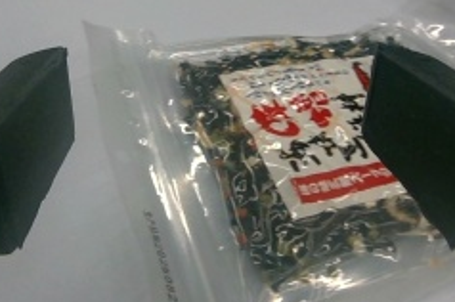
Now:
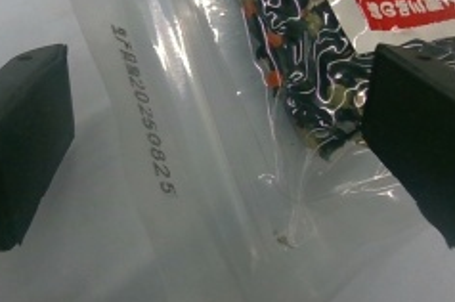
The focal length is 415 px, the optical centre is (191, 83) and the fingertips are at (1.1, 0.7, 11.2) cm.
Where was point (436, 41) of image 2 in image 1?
[348, 207]
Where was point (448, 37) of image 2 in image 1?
[355, 204]
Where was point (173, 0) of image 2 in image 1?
[178, 189]
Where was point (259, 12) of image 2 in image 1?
[231, 195]
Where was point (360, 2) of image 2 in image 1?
[295, 185]
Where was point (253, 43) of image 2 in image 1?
[228, 215]
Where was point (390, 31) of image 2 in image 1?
[316, 203]
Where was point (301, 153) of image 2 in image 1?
[259, 288]
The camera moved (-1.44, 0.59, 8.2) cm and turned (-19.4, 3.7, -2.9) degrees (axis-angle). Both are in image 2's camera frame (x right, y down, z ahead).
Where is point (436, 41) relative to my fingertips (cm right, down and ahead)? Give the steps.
Match in image 1: (348, 207)
Lens distortion: small
Corrected for the turn = (348, 207) rotated by (19.4, -3.7, 2.9) degrees = (309, 69)
Shift in x = 309 - 436 = -127 px
Pixels from centre = 309 - 191 = 118 px
Depth = (focal length × move right - pixels from centre × move ahead) / shift = (415 × (-1.44) - 118 × 8.2) / (-127) = (-597.6 - 967.6) / (-127) = -1565.2 / (-127) = 12.3 cm
Right of the camera = (x - centre x) × depth / focal length = (436 - 191) × 12.3 / 415 = 7.3 cm
Down from the camera = (y - centre y) × depth / focal length = (41 - 83) × 12.3 / 415 = -1.2 cm
Offset = (right, down, depth) - fingertips = (7.3, -1.2, 12.3) - (1.1, 0.7, 11.2) = (6.2, -1.9, 1.1) cm
Would closing now pinch that exact spot? no
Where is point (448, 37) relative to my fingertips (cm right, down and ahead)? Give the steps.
Match in image 1: (355, 204)
Lens distortion: small
Corrected for the turn = (355, 204) rotated by (19.4, -3.7, 2.9) degrees = (316, 66)
Shift in x = 316 - 448 = -132 px
Pixels from centre = 316 - 191 = 125 px
Depth = (focal length × move right - pixels from centre × move ahead) / shift = (415 × (-1.44) - 125 × 8.2) / (-132) = (-597.6 - 1025) / (-132) = -1622.6 / (-132) = 12.3 cm
Right of the camera = (x - centre x) × depth / focal length = (448 - 191) × 12.3 / 415 = 7.6 cm
Down from the camera = (y - centre y) × depth / focal length = (37 - 83) × 12.3 / 415 = -1.4 cm
Offset = (right, down, depth) - fingertips = (7.6, -1.4, 12.3) - (1.1, 0.7, 11.2) = (6.5, -2.1, 1.1) cm
Would closing now pinch that exact spot? no
